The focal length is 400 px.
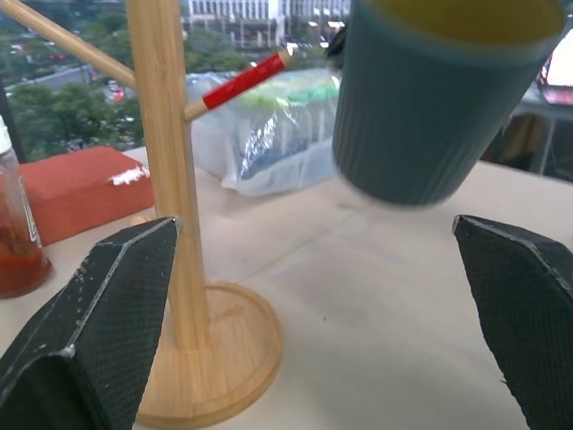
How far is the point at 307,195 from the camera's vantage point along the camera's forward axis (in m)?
0.51

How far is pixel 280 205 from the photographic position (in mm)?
479

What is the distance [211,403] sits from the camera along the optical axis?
0.23 meters

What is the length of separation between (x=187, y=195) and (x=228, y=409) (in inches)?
4.95

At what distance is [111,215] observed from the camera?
1.377ft

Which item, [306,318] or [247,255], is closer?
[306,318]

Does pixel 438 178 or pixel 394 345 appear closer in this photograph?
pixel 438 178

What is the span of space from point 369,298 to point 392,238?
10.8 cm

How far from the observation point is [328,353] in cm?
27.7

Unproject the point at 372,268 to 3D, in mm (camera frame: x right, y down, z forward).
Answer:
(78, 49, 370)

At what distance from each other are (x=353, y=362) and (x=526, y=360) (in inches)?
8.25

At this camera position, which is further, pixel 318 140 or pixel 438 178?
pixel 318 140

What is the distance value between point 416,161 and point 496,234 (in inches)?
4.37

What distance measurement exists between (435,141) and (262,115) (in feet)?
1.05

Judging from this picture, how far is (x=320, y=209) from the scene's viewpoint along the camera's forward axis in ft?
1.55

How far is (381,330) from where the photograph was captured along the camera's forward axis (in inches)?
11.68

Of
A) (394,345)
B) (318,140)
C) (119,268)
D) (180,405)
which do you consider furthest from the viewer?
(318,140)

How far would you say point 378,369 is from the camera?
0.871 feet

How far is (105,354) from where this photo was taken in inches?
2.46

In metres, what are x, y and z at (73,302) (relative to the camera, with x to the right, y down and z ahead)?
(-0.033, 0.014, 0.061)

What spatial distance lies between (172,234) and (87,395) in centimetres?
4.4

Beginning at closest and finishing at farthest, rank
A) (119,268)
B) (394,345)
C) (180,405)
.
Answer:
(119,268) < (180,405) < (394,345)

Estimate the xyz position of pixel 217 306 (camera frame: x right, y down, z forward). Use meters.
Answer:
(-0.052, 0.068, 0.297)
